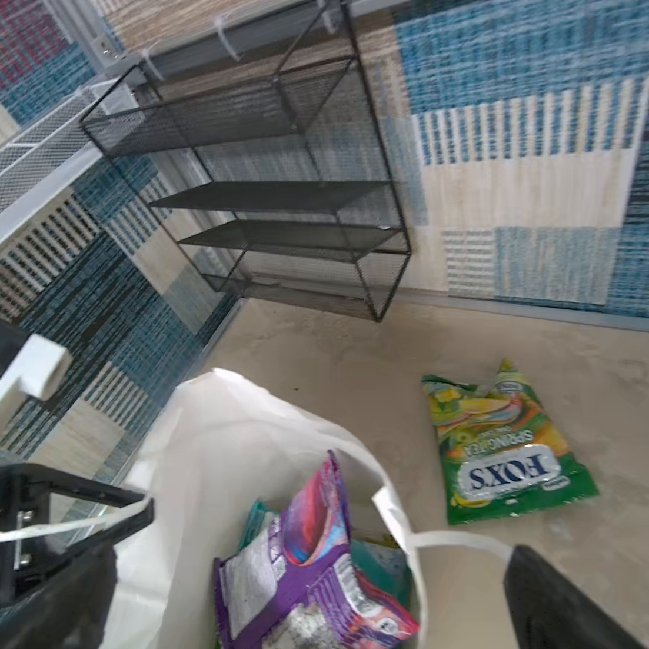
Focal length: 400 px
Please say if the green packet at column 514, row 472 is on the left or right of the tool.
right

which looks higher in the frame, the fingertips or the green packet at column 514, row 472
the green packet at column 514, row 472

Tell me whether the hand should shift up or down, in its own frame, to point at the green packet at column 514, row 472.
down

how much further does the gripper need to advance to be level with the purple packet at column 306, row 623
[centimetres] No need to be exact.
9 cm

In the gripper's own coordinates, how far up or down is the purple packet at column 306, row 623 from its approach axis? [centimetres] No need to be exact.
down by 17 cm

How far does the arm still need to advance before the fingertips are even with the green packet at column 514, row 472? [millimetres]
240 mm

